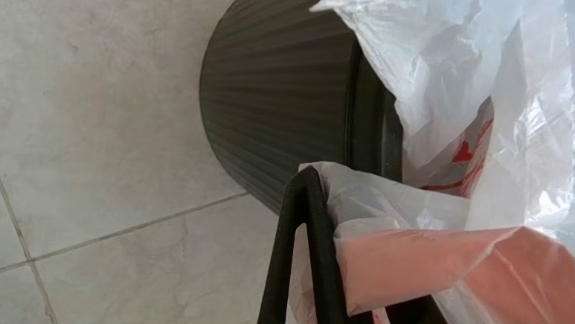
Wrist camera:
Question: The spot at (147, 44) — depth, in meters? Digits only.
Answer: 0.365

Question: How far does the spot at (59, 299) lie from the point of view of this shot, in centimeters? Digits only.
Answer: 35.9

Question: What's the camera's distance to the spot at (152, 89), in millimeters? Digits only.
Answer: 371

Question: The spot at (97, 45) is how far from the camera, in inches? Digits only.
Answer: 13.8

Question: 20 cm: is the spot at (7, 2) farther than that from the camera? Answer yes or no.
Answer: yes

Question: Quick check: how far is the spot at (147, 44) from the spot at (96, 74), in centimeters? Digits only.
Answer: 4.4

